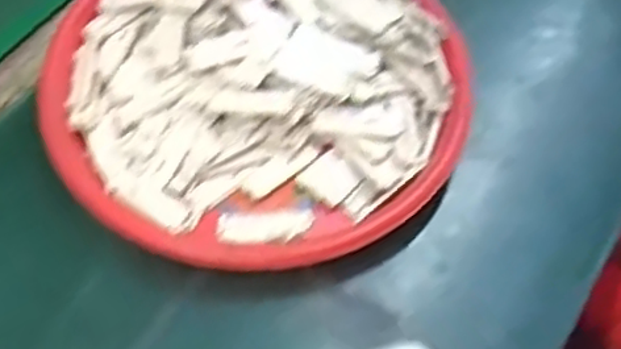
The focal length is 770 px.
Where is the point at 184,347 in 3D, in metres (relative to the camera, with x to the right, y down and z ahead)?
(-0.073, 0.100, 0.445)

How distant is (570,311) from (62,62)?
372mm

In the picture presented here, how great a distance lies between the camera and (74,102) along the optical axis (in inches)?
20.41

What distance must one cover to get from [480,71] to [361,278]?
0.731ft

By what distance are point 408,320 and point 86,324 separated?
0.636 ft

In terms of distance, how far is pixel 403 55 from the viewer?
0.54 metres

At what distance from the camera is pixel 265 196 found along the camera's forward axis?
19.91 inches

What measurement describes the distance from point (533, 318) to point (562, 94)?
19.4cm

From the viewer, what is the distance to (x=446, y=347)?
0.46 metres

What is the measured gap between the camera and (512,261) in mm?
506

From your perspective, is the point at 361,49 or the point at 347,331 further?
the point at 361,49

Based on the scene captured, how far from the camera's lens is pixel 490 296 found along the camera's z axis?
1.599 ft

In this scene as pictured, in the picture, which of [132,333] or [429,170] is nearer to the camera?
[132,333]

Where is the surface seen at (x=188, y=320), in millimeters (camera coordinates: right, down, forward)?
(-72, 87, 453)

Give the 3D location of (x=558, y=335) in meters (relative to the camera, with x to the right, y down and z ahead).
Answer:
(0.143, 0.093, 0.461)

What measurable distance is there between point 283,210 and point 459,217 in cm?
11.7

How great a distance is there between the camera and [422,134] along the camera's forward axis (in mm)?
531

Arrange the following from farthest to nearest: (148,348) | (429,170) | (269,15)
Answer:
(269,15), (429,170), (148,348)

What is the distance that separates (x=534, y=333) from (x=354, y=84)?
0.19 metres

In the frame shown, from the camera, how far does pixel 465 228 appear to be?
0.52 m

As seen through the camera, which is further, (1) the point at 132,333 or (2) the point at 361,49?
(2) the point at 361,49

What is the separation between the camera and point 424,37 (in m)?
0.54

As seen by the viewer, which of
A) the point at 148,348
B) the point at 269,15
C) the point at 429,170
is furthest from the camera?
the point at 269,15
